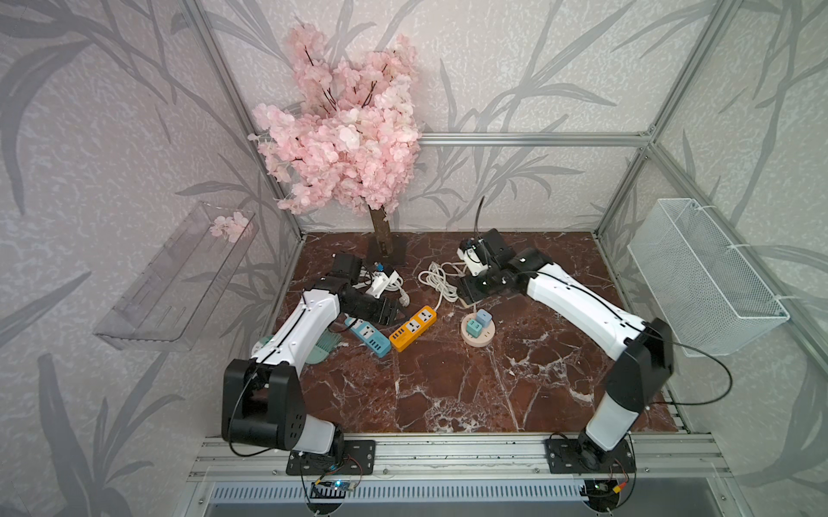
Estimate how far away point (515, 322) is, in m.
0.986
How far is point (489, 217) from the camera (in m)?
1.228
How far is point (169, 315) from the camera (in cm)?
63.3
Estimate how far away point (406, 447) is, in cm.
77.9
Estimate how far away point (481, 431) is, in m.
0.795
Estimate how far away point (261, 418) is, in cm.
44.2
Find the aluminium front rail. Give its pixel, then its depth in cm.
(399, 456), 76.5 cm
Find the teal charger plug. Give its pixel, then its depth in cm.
(472, 328), 89.4 cm
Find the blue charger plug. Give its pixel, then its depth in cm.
(483, 318), 92.2 cm
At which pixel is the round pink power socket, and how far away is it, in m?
(487, 335), 0.928 m
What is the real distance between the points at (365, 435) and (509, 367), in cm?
42.2
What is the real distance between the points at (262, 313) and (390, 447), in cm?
58.8
